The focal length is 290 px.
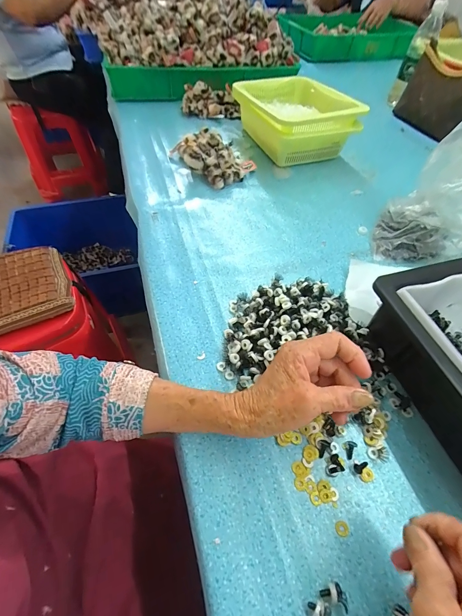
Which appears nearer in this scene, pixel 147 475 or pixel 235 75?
pixel 147 475

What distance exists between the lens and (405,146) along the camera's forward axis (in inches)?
27.38

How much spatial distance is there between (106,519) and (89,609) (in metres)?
0.081

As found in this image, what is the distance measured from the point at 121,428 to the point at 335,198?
54.7 centimetres

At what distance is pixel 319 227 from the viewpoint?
524 mm

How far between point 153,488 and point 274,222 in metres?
0.466

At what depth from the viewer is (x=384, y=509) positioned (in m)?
0.277

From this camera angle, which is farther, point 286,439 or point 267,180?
point 267,180

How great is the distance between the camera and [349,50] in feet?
3.350

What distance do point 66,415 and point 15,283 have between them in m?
0.566

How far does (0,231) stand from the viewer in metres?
1.581

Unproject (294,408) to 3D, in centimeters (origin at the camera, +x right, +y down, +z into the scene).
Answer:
(5.2, 8.3, 23.6)

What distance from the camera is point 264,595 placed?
0.784ft

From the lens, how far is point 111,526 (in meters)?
0.367

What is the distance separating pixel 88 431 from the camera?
0.290m

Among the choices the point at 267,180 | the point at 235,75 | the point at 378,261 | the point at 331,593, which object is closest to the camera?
the point at 331,593

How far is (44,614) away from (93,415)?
214mm

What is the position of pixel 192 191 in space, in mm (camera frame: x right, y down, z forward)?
(-75, -229, 563)

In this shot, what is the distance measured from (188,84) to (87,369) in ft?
2.393

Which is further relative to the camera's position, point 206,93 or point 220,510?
point 206,93

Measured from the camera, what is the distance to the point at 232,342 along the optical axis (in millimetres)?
367

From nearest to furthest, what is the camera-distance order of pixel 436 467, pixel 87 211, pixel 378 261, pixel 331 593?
pixel 331 593 < pixel 436 467 < pixel 378 261 < pixel 87 211

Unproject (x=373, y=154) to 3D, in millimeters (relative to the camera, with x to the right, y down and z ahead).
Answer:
(328, -355, 660)
